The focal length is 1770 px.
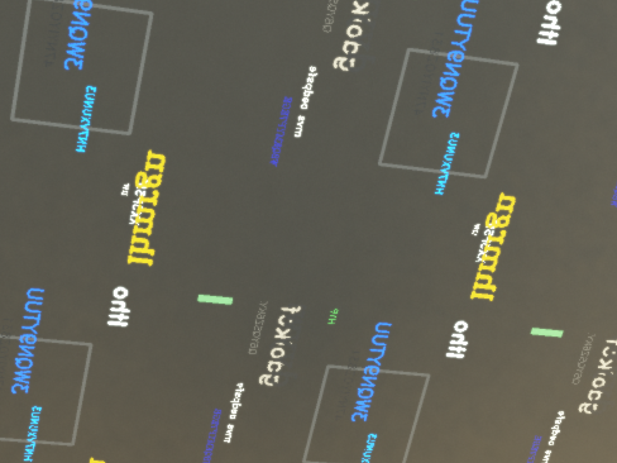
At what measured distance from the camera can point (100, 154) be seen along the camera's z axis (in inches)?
12.34

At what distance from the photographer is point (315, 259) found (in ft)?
1.086

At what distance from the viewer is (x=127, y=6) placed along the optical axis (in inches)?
11.85

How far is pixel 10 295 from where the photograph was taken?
324mm

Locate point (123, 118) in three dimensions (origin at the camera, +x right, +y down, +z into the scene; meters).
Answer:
(-0.032, -0.020, 0.311)

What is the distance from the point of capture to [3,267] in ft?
1.052

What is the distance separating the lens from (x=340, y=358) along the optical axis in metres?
0.343

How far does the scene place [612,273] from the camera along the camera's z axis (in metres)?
0.344

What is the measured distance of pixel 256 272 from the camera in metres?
0.330

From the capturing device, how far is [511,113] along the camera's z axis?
1.060 feet
